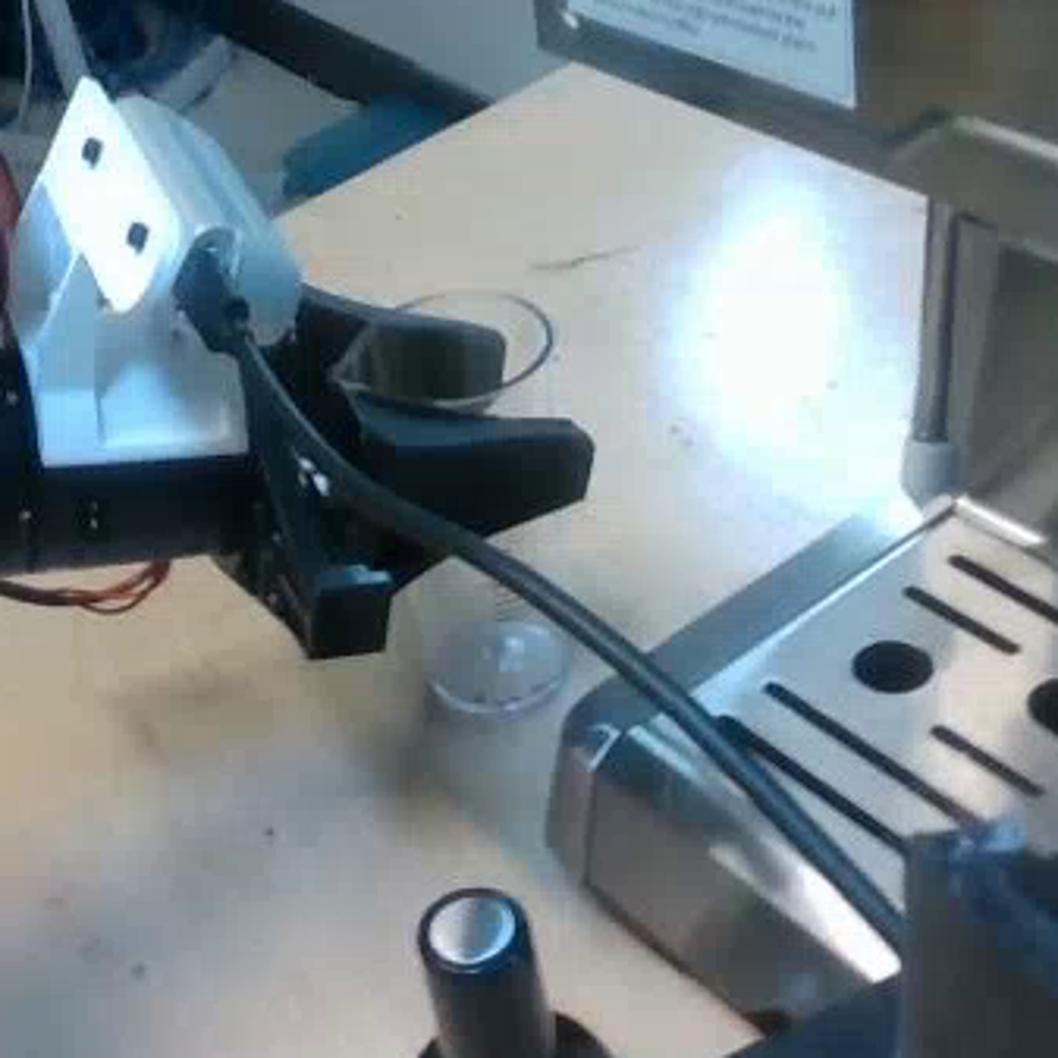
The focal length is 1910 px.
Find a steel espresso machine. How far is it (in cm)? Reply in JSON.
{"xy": [1034, 10], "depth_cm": 25.8}
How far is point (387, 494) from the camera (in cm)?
42.5
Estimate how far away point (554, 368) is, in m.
0.671
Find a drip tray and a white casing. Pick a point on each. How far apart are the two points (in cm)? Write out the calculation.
Drip tray: pixel (930, 679), depth ≈ 45.2 cm
White casing: pixel (127, 387), depth ≈ 44.0 cm
Difference in the image plane ≈ 20.0 cm
Depth difference = 45.2 − 44.0 = 1.2 cm
Straight-line distance = √(difference in the image plane² + depth difference²) = √(20.0² + 1.2²) = 20.0 cm
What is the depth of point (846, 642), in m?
0.466
